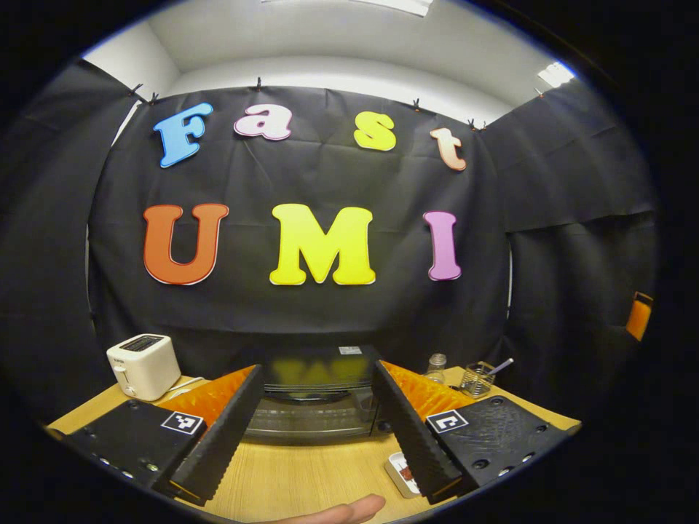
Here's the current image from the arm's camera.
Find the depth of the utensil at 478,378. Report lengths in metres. approx. 0.467 meters
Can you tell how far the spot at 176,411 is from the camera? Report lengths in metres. approx. 0.055 meters
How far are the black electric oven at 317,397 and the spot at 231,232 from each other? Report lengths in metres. approx. 0.559 meters
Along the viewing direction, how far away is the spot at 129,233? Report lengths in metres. approx. 0.483 meters
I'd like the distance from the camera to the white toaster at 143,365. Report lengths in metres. approx. 0.308 meters
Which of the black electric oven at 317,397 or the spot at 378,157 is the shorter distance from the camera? the black electric oven at 317,397
